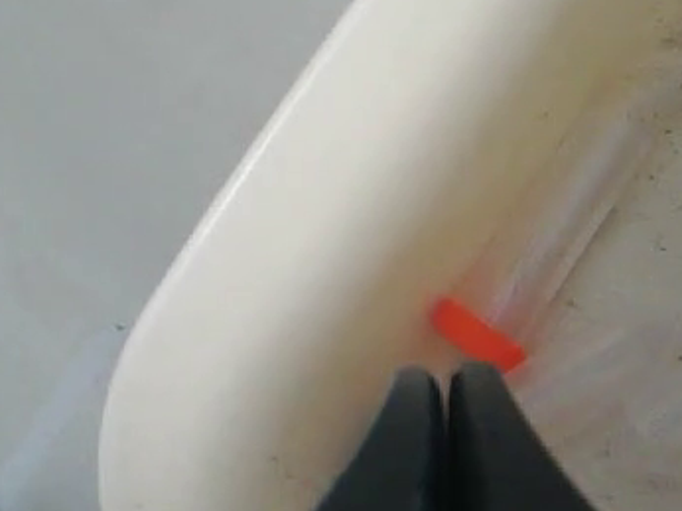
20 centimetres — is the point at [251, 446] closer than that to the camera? no
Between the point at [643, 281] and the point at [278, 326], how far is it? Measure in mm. 132 millimetres
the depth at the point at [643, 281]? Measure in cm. 33.7 centimetres
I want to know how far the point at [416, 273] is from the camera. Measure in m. 0.336 metres
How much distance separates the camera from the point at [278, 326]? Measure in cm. 29.6 centimetres
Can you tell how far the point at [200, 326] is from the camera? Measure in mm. 272 millimetres
